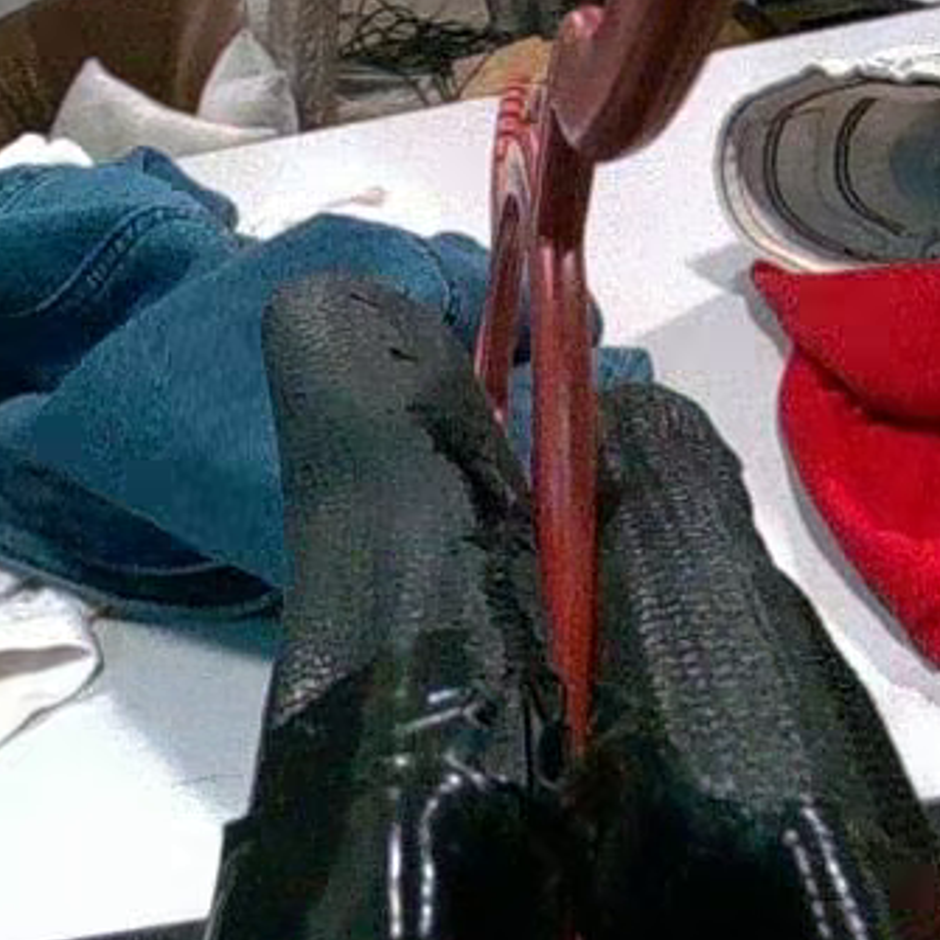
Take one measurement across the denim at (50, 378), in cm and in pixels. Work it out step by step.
Real size: about 13.2 cm
Endpoints: (1, 558), (110, 163)
Size in pixels = sqrt((110 - 1)^2 + (558 - 163)^2) = 410 px
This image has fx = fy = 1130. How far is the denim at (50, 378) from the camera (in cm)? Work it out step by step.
Depth = focal length * real size / size in pixels = 1130 * 13.2 / 410 = 36.4 cm
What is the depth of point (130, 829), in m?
0.279
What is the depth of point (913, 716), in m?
0.264
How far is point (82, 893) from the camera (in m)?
0.264
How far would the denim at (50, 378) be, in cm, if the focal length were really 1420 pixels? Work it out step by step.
Depth = focal length * real size / size in pixels = 1420 * 13.2 / 410 = 45.7 cm
